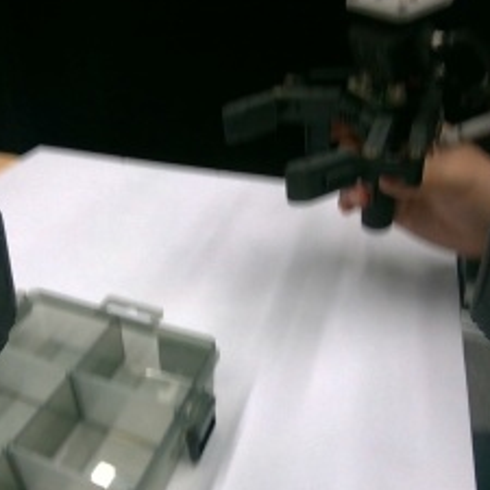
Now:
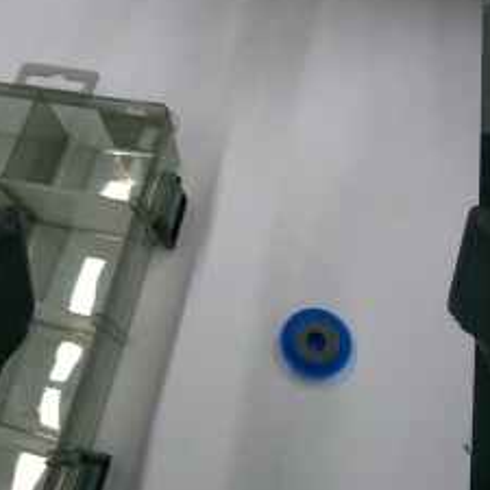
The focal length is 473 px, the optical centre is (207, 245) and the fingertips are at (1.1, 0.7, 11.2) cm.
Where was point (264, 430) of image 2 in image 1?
out of view
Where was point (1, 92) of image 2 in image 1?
[85, 312]
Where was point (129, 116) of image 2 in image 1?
[182, 345]
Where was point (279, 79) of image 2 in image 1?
[301, 343]
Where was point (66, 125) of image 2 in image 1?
[126, 346]
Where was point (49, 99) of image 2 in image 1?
[122, 321]
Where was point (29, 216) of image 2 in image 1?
[76, 414]
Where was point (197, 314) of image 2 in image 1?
out of view
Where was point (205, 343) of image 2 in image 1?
out of view
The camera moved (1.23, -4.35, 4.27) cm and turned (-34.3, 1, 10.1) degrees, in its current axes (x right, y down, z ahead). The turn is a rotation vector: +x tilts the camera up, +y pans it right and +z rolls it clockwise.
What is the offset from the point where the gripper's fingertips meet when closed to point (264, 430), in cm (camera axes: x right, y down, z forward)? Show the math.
Match in image 1: out of view, so can't triangulate
Estimated depth ~ 18.9 cm
Right of the camera = (x - centre x) * depth / focal length = (264 - 207) * 18.9 / 473 = 2.3 cm
Down from the camera = (y - centre y) * depth / focal length = (430 - 245) * 18.9 / 473 = 7.4 cm
From the fingertips = (right, down, depth) - fingertips = (2.3, 7.4, 18.9) - (1.1, 0.7, 11.2) = (1.2, 6.7, 7.7) cm
Between the fingers? no
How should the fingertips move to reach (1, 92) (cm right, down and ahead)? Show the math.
Match in image 1: (85, 312)
Lens distortion: small
With the camera's turn undone = (85, 312) rotated by (34.3, -1, -10.1) degrees = (53, 38)
Disparity in y = 38 - 92 = -54 px
Pixels from centre = 38 - 245 = -207 px
Depth = (focal length * move down - pixels from centre * move ahead) / disparity = (473 * (-4.35) - (-207) * 4.27) / (-54) = (-2057.55 - (-883.89)) / (-54) = -1173.66 / (-54) = 21.7 cm
Right of the camera = (x - centre x) * depth / focal length = (1 - 207) * 21.7 / 473 = -9.5 cm
Down from the camera = (y - centre y) * depth / focal length = (92 - 245) * 21.7 / 473 = -7.0 cm
From the fingertips = (right, down, depth) - fingertips = (-9.5, -7.0, 21.7) - (1.1, 0.7, 11.2) = (-10.6, -7.7, 10.5) cm
Between the fingers? no
